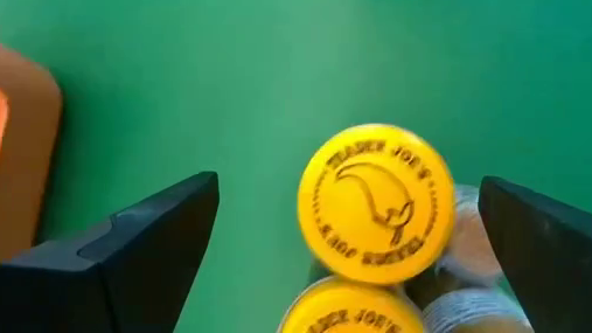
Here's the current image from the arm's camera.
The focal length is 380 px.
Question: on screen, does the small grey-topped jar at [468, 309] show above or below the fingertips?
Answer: below

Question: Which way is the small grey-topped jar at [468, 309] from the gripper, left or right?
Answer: right

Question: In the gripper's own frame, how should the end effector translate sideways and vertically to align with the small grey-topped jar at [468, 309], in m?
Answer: 0.051 metres to the right / 0.062 metres down

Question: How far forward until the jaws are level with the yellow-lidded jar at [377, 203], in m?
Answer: 0.007 metres

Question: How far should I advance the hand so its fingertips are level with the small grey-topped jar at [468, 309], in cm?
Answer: 1.8 centimetres

